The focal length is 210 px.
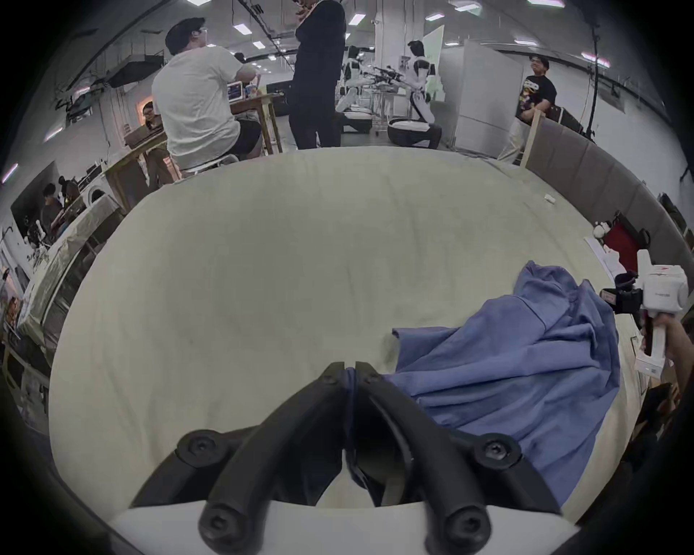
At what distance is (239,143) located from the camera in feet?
3.155

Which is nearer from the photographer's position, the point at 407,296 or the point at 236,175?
the point at 407,296

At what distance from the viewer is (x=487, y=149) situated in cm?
223.1

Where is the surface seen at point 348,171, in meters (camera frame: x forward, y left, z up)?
(0.506, -0.003, 0.286)

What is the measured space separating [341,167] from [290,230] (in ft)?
1.011

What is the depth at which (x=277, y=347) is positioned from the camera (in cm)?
20.8

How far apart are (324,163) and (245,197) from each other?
0.264 metres

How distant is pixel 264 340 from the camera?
0.213 m

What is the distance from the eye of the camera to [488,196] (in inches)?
17.66

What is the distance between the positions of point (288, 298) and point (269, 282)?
4.2 cm

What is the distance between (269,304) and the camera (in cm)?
24.3

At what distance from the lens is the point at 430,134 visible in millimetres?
2081

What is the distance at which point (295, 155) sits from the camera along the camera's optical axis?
0.632 meters

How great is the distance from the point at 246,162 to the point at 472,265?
79.4cm

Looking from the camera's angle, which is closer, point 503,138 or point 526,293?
point 526,293

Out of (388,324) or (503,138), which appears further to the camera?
(503,138)

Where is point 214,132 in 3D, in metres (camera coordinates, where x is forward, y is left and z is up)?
(0.710, 0.660, 0.722)

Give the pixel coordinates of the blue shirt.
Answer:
(519, 359)
